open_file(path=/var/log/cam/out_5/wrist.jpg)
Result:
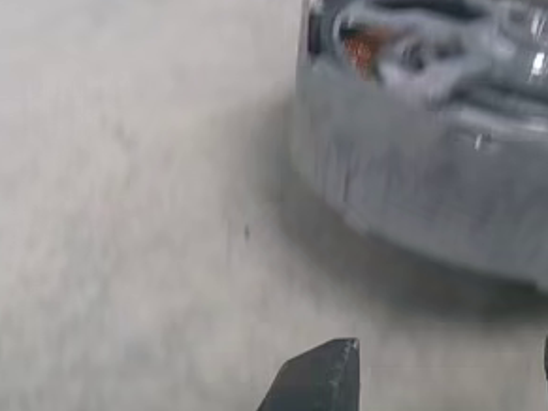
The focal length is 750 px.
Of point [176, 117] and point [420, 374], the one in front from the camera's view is point [420, 374].
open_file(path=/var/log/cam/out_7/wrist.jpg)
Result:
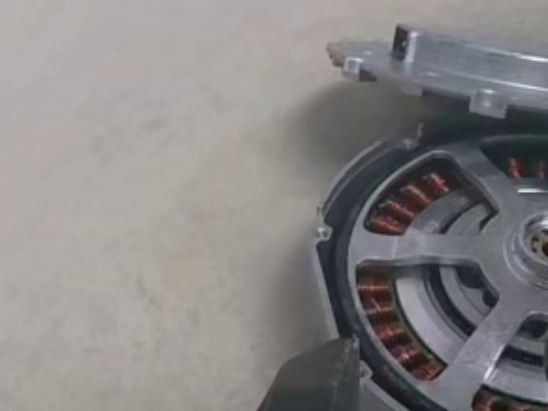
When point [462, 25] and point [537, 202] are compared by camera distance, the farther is point [462, 25].
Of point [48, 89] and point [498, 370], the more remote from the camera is point [48, 89].
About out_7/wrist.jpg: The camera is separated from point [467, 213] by 0.129 meters.
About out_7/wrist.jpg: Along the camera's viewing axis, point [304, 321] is 0.125 meters out.
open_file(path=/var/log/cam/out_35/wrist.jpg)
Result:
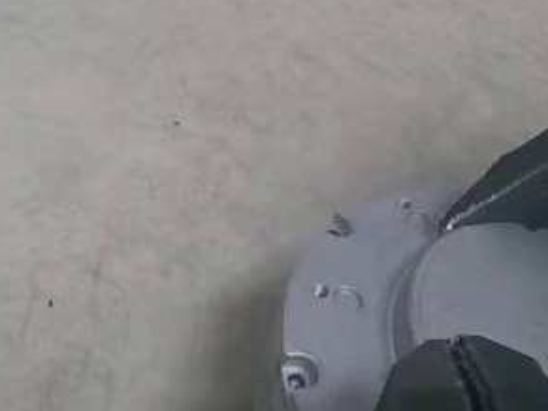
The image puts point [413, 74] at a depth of 0.198 meters.
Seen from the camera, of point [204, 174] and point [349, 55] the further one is point [349, 55].
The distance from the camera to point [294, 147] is 0.167 meters.
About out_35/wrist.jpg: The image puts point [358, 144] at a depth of 0.172 meters.
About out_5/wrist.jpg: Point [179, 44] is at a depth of 0.204 meters.
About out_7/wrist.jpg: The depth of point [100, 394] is 0.123 meters.
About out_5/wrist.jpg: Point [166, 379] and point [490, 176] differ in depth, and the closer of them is point [490, 176].
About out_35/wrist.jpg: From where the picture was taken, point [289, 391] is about 0.101 meters away.
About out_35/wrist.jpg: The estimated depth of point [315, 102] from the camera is 0.180 meters.
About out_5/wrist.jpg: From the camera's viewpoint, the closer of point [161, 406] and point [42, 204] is point [161, 406].
